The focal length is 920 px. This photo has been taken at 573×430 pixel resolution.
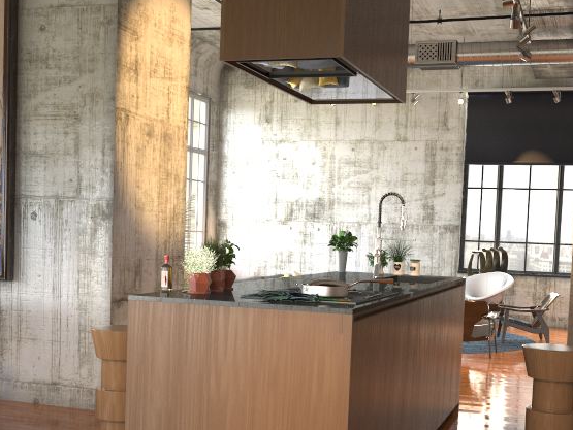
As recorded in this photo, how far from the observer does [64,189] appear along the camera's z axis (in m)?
8.05

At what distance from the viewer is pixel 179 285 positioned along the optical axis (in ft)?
30.2

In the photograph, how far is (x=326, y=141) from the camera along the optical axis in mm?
18940

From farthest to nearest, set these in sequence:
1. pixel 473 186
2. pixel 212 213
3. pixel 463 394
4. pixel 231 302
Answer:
pixel 212 213 → pixel 473 186 → pixel 463 394 → pixel 231 302

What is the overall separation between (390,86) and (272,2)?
1228 millimetres

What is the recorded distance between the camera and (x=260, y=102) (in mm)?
19414

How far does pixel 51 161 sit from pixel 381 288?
3373mm

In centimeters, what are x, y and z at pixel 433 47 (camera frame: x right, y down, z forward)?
(218, -247, 1397)

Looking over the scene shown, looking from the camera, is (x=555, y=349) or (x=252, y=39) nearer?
(x=252, y=39)

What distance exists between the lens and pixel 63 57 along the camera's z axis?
809 centimetres

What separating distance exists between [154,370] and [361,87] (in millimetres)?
2151

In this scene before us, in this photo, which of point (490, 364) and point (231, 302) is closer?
point (231, 302)

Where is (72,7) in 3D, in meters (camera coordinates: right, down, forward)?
(-1.85, -1.79, 8.07)

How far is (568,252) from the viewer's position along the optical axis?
17502mm

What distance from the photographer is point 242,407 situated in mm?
4682

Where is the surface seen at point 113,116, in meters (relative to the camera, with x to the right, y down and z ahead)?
(-1.49, -0.85, 7.92)

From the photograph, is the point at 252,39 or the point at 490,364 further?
the point at 490,364

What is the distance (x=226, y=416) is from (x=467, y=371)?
6.93m

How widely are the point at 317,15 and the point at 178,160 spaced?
183 inches

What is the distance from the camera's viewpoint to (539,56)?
13563mm

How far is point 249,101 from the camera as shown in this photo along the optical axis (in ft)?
64.0

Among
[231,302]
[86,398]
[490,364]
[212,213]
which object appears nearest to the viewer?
[231,302]

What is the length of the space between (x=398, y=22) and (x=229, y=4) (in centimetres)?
142
